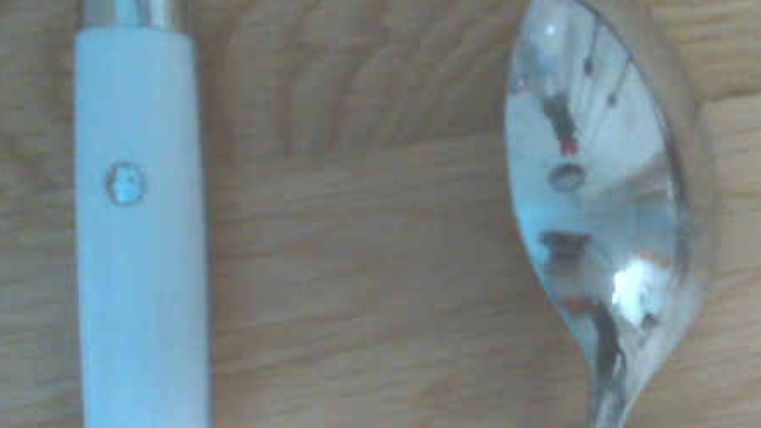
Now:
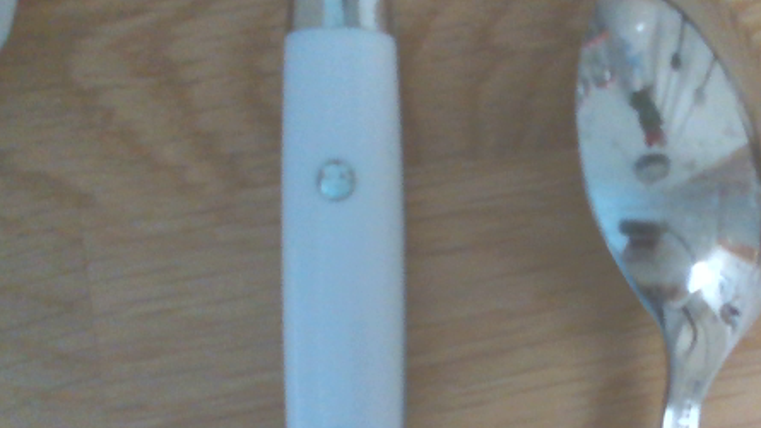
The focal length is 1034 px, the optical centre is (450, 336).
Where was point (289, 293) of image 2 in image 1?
[83, 301]
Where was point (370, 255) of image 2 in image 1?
[164, 262]
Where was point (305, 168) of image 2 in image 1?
[95, 172]
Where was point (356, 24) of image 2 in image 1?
[148, 23]
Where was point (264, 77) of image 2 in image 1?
[68, 77]
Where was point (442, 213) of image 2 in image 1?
[256, 215]
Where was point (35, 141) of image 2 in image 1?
out of view
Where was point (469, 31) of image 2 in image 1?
[280, 28]
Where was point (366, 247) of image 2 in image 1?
[161, 253]
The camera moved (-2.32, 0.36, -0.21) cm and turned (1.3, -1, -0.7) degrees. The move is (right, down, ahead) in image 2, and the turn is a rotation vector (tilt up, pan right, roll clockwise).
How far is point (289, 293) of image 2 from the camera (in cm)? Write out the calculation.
Match in image 1: (83, 301)
Lens distortion: small
Without the rotation = (83, 301) rotated by (-1.3, 1, 0.7) degrees = (104, 320)
Disparity in x = 104 - 289 = -185 px
Pixels from centre = 104 - 450 = -346 px
Depth = (focal length * move right - pixels from centre * move ahead) / disparity = (1034 * (-2.32) - (-346) * (-0.21)) / (-185) = (-2398.88 - 72.66) / (-185) = -2471.54 / (-185) = 13.4 cm
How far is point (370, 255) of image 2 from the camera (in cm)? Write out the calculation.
Match in image 1: (164, 262)
Lens distortion: small
Without the rotation = (164, 262) rotated by (-1.3, 1, 0.7) degrees = (184, 282)
Disparity in x = 184 - 370 = -186 px
Pixels from centre = 184 - 450 = -266 px
Depth = (focal length * move right - pixels from centre * move ahead) / disparity = (1034 * (-2.32) - (-266) * (-0.21)) / (-186) = (-2398.88 - 55.86) / (-186) = -2454.74 / (-186) = 13.2 cm
